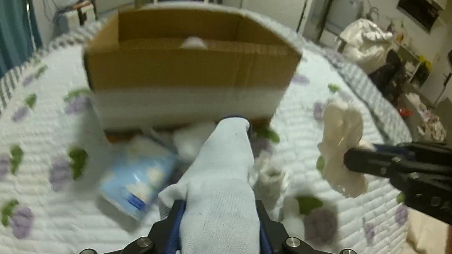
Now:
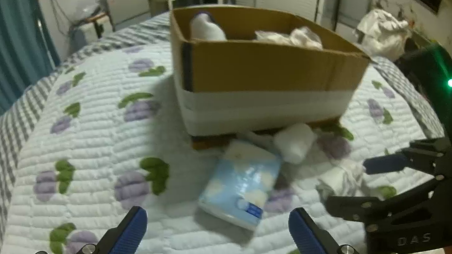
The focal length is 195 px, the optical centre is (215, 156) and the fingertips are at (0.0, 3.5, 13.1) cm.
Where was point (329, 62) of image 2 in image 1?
[234, 61]
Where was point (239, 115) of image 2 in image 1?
[138, 112]
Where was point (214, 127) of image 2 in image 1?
[119, 123]
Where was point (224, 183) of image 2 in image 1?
[116, 175]
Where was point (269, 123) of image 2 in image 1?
[174, 119]
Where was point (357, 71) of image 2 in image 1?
[281, 70]
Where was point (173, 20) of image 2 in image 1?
[110, 23]
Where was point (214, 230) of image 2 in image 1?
[110, 215]
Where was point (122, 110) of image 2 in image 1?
[65, 103]
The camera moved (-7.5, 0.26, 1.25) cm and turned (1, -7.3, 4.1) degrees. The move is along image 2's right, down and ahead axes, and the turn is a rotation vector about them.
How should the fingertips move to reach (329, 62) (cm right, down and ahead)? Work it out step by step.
Match in image 1: (234, 61)
Lens distortion: too large to triangulate
Depth ~ 14.1 cm
Right of the camera ~ 10.4 cm
Down from the camera ~ -8.6 cm
Offset = (right, down, depth) - fingertips = (10.4, -8.6, 14.1) - (0.0, 3.5, 13.1) = (10.4, -12.1, 1.0) cm
Would closing now pinch that exact spot? no
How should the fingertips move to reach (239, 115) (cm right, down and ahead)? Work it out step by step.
Match in image 1: (138, 112)
Lens distortion: too large to triangulate
Depth ~ 16.7 cm
Right of the camera = (x - centre x) * depth / focal length = (239 - 215) * 16.7 / 195 = 2.1 cm
Down from the camera = (y - centre y) * depth / focal length = (115 - 156) * 16.7 / 195 = -3.5 cm
Offset = (right, down, depth) - fingertips = (2.1, -3.5, 16.7) - (0.0, 3.5, 13.1) = (2.1, -7.0, 3.6) cm
Would closing now pinch that exact spot? no
